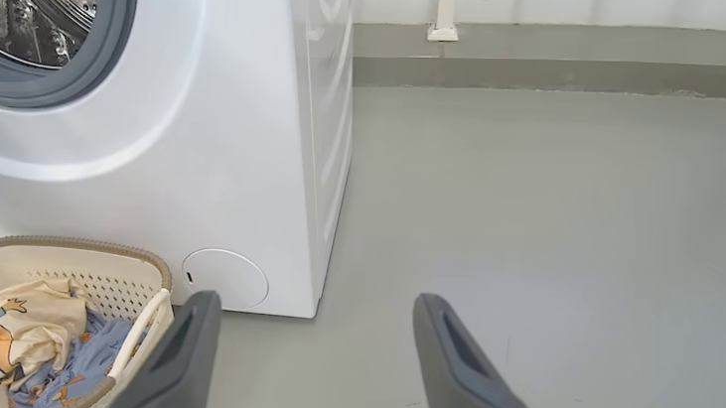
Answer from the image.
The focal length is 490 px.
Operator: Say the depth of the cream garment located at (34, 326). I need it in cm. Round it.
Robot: Depth: 49 centimetres.
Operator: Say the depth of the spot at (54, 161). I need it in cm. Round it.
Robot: Depth: 49 centimetres.
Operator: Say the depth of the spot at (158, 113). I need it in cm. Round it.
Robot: Depth: 45 centimetres.
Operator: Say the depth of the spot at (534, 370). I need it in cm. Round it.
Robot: Depth: 57 centimetres.
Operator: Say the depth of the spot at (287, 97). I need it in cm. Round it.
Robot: Depth: 41 centimetres.
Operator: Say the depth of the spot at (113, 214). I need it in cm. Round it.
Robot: Depth: 51 centimetres.
